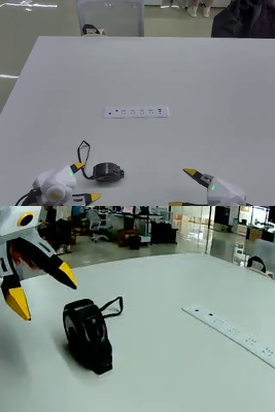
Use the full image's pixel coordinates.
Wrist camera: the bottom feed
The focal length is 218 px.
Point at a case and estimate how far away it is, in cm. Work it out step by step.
Location: (87, 333)
Opposite edges: (92, 301), (92, 369)
Span in the image = 369 - 301 = 68 px
True span ≈ 9.8 cm
Depth = focal length × true span / span in the image = 218 × 9.8 / 68 = 31.4 cm
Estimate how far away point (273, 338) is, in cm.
40.2
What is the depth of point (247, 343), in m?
0.38
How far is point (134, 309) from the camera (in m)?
0.48
